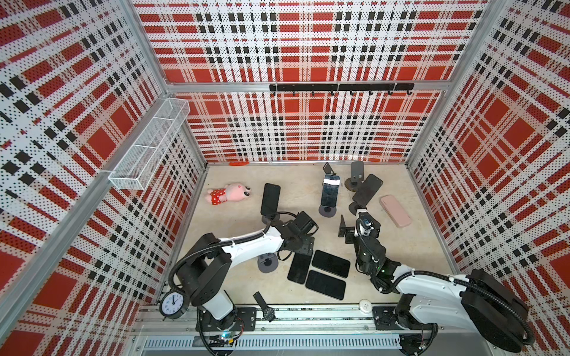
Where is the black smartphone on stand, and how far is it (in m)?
(333, 287), 0.819 m
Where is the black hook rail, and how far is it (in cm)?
(351, 87), 89.5 cm
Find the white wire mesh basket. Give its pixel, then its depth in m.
(135, 170), 0.693 m
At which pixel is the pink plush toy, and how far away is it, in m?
(233, 192), 1.001 m
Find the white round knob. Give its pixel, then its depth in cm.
(365, 306), 76.6 cm
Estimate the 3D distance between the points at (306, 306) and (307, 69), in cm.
90.8
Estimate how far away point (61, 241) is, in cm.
49.4
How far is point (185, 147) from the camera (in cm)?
110.1
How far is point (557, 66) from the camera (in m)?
0.557
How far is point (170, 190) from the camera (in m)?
0.973
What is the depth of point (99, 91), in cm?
62.3
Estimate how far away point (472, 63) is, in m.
0.826
